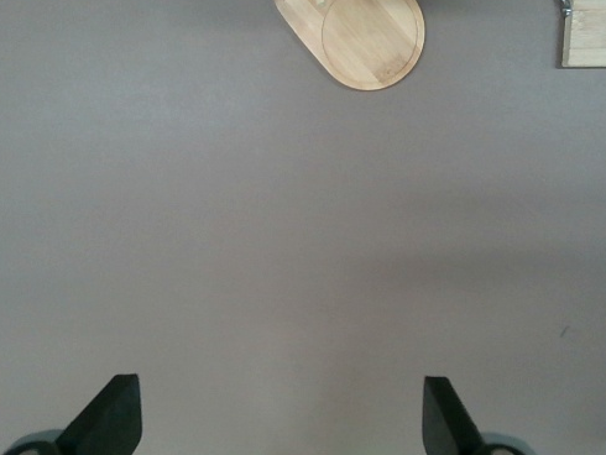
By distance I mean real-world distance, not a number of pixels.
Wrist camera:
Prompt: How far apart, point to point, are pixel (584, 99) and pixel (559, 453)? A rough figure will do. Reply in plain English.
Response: Straight line: 20in.

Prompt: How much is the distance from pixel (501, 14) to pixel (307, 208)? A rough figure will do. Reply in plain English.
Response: ~14in

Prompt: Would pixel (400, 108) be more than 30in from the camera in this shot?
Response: no

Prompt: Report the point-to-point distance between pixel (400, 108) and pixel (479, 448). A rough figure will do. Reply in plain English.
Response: Straight line: 22in.

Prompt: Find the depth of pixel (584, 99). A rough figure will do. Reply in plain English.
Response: 24in or so.

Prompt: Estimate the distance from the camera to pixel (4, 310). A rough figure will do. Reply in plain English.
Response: I'd say 27in.

